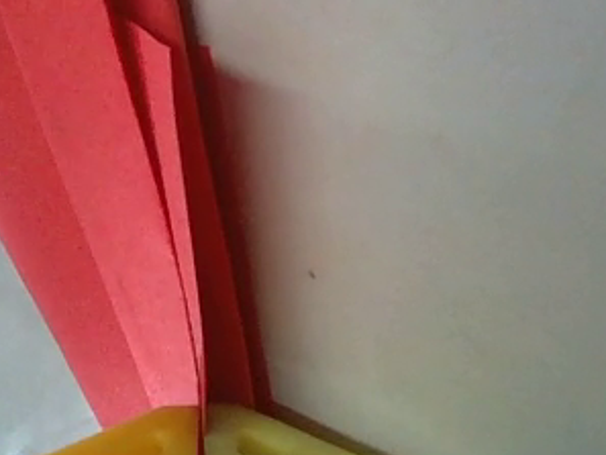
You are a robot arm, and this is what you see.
Of the spot at pixel (296, 76) and the spot at pixel (56, 78), which sits deeper in the scene? Reply in plain English.
Comparing how far the spot at pixel (296, 76) and the spot at pixel (56, 78) are from the camera, the farther is the spot at pixel (56, 78).

Could you check if the spot at pixel (462, 419) is closer to the camera than 30 mm? Answer yes or no.
No.

What's the length of the vector from the spot at pixel (462, 419) to the spot at pixel (384, 445)? No need to be exact. Reply in plain English.
The distance separating the spot at pixel (462, 419) and the spot at pixel (384, 445) is roughly 12 mm.

Determine whether the spot at pixel (390, 376) is located at a distance greater than 190 mm from the camera. Answer yes or no.
No.

Estimate the camera's range to the spot at pixel (386, 25). No need to be exact. Reply in plain English.
Measured from the camera, the spot at pixel (386, 25) is 64 mm away.

I need the actual distance from the spot at pixel (386, 25) to the spot at pixel (296, 76), not the on-screen one. No need to be exact. Reply in plain English.
The actual distance between the spot at pixel (386, 25) and the spot at pixel (296, 76) is close to 12 mm.

Camera-to-spot at pixel (117, 392) range? No need to be exact. Reply in plain English.
Judging by eye, the spot at pixel (117, 392) is 116 mm from the camera.

